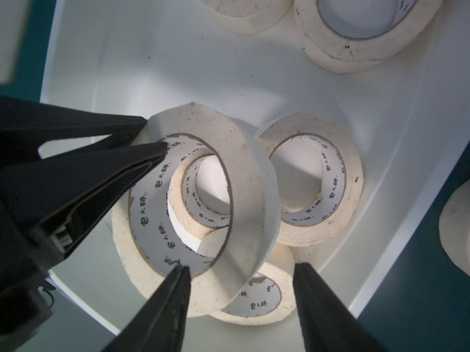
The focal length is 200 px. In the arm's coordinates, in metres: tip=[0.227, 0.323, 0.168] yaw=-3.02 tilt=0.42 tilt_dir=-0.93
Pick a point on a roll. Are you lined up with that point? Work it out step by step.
Roll: pixel (465, 237)
Where the gripper would land: (242, 269)
Gap right in the image ≈ 0.190 m
Gap up in the image ≈ -0.015 m, ignoring height (the point only appears above the landing spot because of the viewpoint)
Image right, in the arm's axes = (cos(yaw), sin(yaw)) = (cos(-3.02), sin(-3.02)) = (-0.993, -0.121)
Image up, in the arm's axes = (-sin(yaw), cos(yaw)) = (0.121, -0.993)
Move = gap right × image right + gap up × image up = 0.190 × (-0.993, -0.121) + (-0.015) × (0.121, -0.993) = (-0.190, -0.008) m
Target = tip + move = (0.227, 0.323) + (-0.190, -0.008) = (0.037, 0.315) m
Distance to move = √((-0.190)² + (-0.008)²) = 0.190 m
Lined up (within 0.02 m)? 0.190 ≥ 0.02, so no
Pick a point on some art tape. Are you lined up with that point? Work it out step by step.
Art tape: pixel (342, 53)
Where the gripper would land: (242, 269)
Gap right in the image ≈ 0.070 m
Gap up in the image ≈ 0.144 m
Image right, in the arm's axes = (cos(yaw), sin(yaw)) = (cos(-3.02), sin(-3.02)) = (-0.993, -0.121)
Image up, in the arm's axes = (-sin(yaw), cos(yaw)) = (0.121, -0.993)
Move = gap right × image right + gap up × image up = 0.070 × (-0.993, -0.121) + 0.144 × (0.121, -0.993) = (-0.052, -0.151) m
Target = tip + move = (0.227, 0.323) + (-0.052, -0.151) = (0.175, 0.172) m
Distance to move = √((-0.052)² + (-0.151)²) = 0.160 m
Lined up (within 0.02 m)? 0.160 ≥ 0.02, so no
